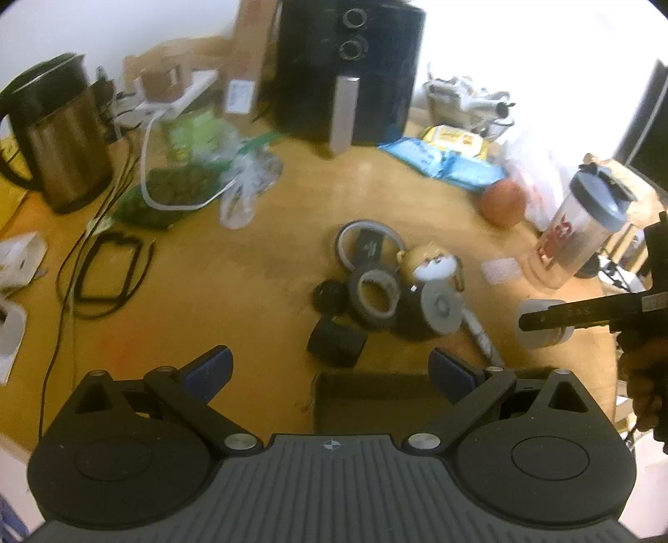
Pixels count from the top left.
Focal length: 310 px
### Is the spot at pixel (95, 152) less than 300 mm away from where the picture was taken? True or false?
False

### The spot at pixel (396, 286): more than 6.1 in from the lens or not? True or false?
True

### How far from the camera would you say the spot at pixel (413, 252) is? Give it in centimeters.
34.1 cm

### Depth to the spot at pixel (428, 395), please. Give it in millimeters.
270 mm

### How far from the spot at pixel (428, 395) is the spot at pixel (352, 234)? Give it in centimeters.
21.7 cm

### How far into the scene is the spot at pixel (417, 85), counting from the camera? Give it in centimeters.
62.5 cm

